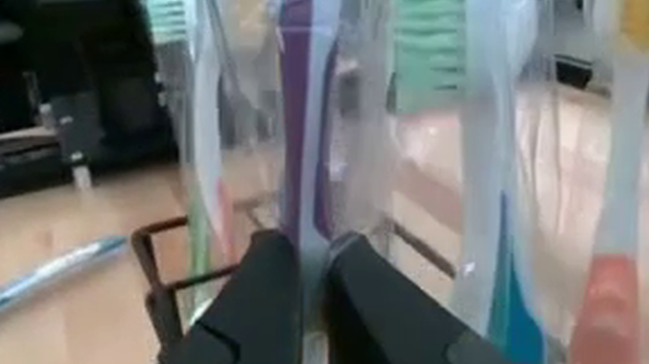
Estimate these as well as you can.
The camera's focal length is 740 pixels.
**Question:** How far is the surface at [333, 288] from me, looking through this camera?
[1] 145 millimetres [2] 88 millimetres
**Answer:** 2

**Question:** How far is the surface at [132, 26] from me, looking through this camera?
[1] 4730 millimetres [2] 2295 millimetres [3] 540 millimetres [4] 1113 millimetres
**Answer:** 3

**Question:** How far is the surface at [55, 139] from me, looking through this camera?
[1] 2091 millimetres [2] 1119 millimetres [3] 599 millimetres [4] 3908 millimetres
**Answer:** 3

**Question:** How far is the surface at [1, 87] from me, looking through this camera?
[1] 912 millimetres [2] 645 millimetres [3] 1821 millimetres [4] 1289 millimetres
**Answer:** 1

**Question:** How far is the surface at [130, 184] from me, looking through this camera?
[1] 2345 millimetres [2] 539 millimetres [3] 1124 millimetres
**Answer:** 2

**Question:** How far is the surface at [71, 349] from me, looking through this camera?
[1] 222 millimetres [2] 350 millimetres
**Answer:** 2

